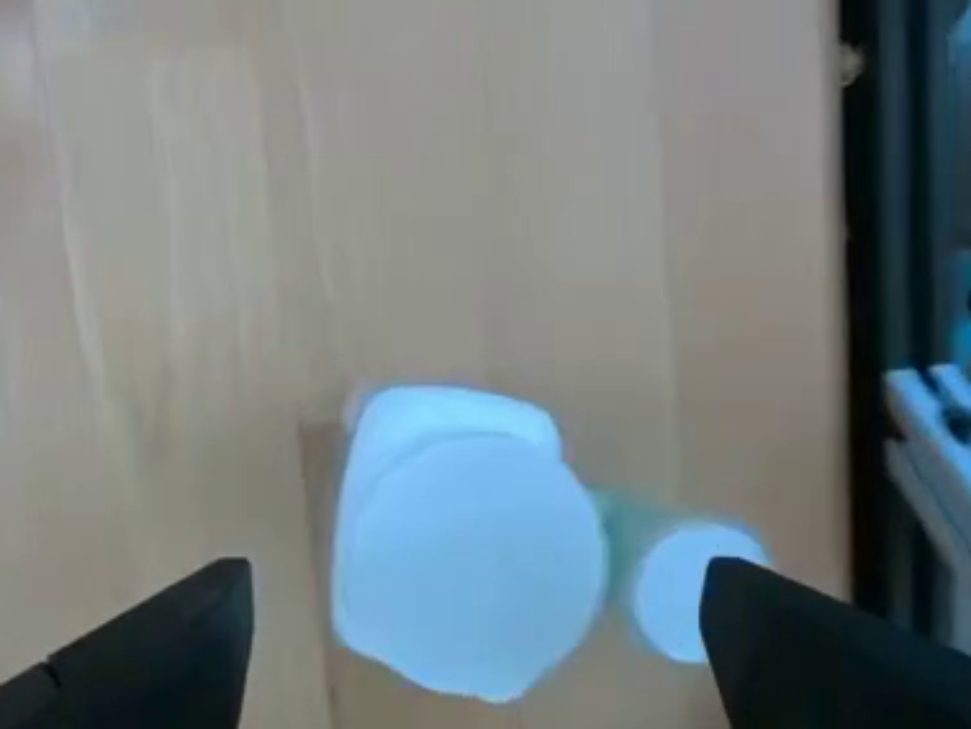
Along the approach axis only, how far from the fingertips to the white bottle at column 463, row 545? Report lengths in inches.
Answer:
The white bottle at column 463, row 545 is 0.5 in ahead.
